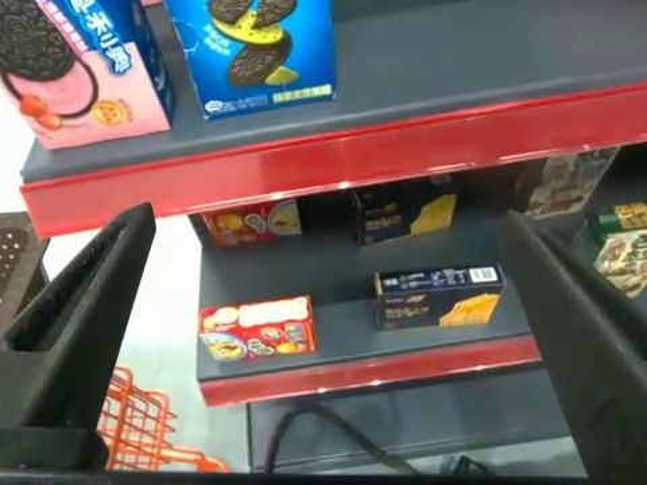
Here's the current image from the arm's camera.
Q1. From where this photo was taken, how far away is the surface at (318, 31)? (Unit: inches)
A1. Looks like 10.7 in.

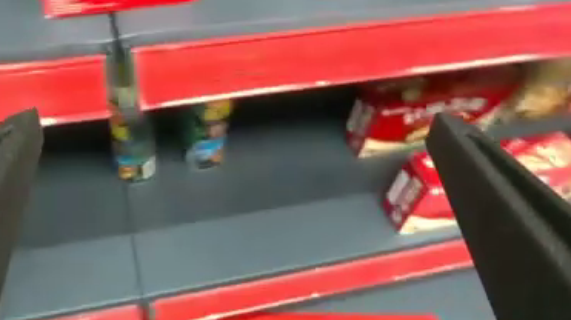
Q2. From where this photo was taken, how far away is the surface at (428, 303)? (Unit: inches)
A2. Looks like 41.8 in.

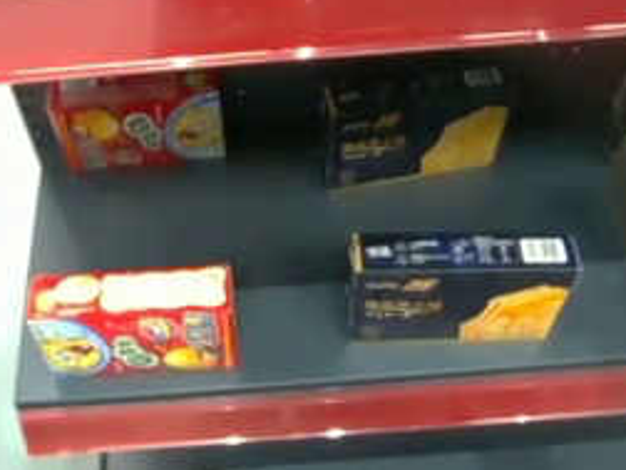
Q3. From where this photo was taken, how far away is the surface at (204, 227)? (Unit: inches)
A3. Looks like 30.8 in.

